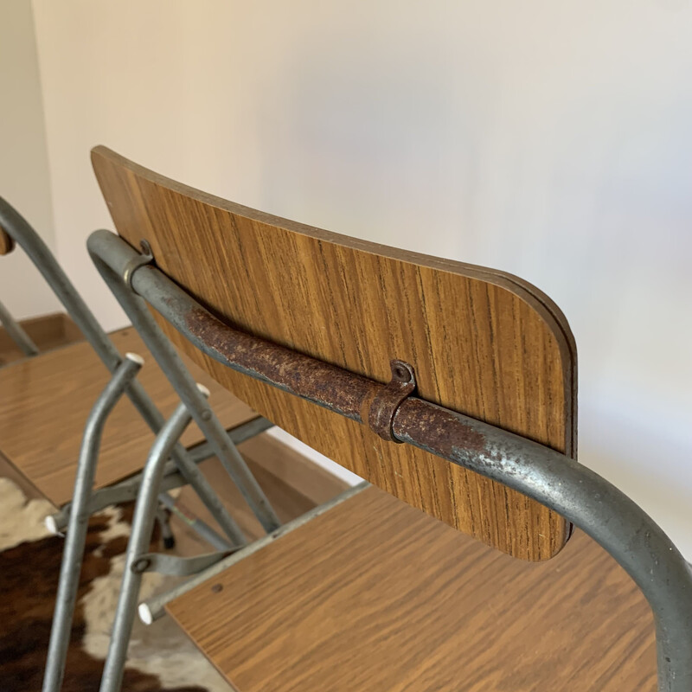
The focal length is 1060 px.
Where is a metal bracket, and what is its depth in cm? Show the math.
Position in the image: (176, 563)
Opposite edges: (130, 567), (233, 551)
Size in the image = √((233 - 130)² + (567 - 551)²) = 104 px
Actual size ≈ 9.8 cm
Distance from the camera = focal length × actual size / size in the image = 1060 × 9.8 / 104 = 99.9 cm
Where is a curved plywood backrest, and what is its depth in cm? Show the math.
Position in the image: (368, 330)
Opposite edges: (92, 157), (573, 451)
Size in the image = √((573 - 92)² + (451 - 157)²) = 564 px
Actual size ≈ 34.4 cm
Distance from the camera = focal length × actual size / size in the image = 1060 × 34.4 / 564 = 64.7 cm
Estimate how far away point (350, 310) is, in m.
0.639
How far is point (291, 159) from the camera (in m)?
1.442
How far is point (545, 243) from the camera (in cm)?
112.9
